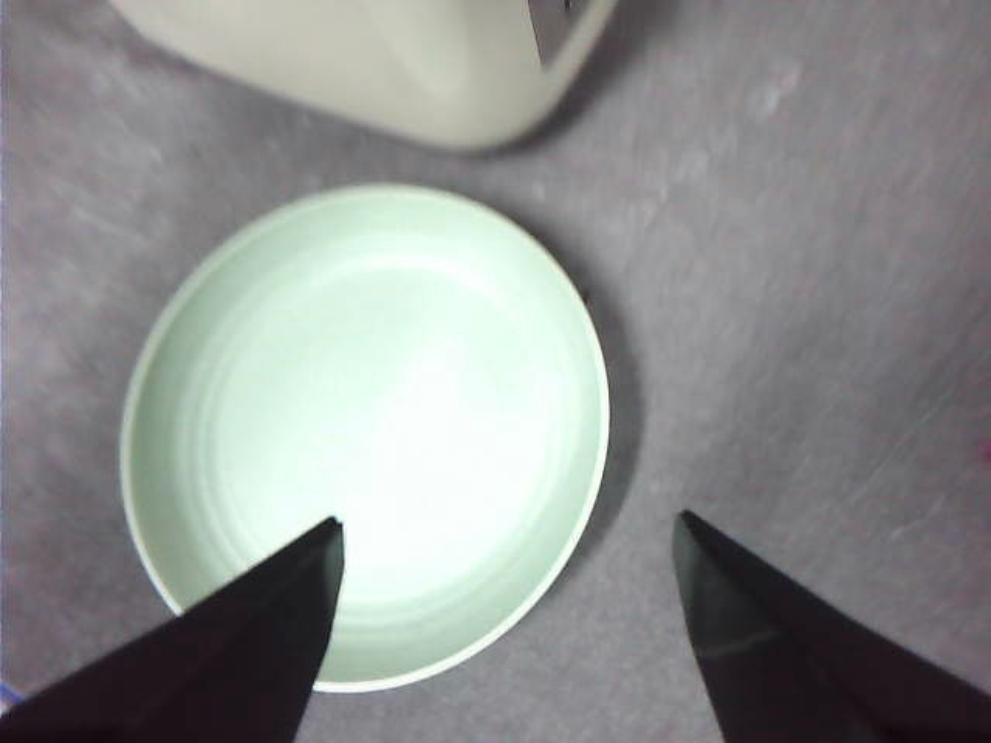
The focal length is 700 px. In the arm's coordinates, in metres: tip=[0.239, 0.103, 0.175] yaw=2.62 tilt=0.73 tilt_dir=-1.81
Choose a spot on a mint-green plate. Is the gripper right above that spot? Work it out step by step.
Mint-green plate: at (380, 362)
Going straight down, the gripper lands at: (603, 573)
Offset right in the picture ≈ -0.092 m
Offset up in the picture ≈ 0.086 m
Picture right, in the arm's axes = (cos(yaw), sin(yaw)) = (cos(2.62), sin(2.62)) = (-0.867, 0.498)
Picture up, in the arm's axes = (-sin(yaw), cos(yaw)) = (-0.498, -0.867)
Move = offset right × picture right + offset up × picture up = -0.092 × (-0.867, 0.498) + 0.086 × (-0.498, -0.867) = (0.037, -0.120) m
New position = tip + move = (0.239, 0.103) + (0.037, -0.120) = (0.276, -0.017) m
Length of the move = √(0.037² + (-0.120)²) = 0.126 m
Lined up (within 0.02 m)? 0.126 ≥ 0.02, so no
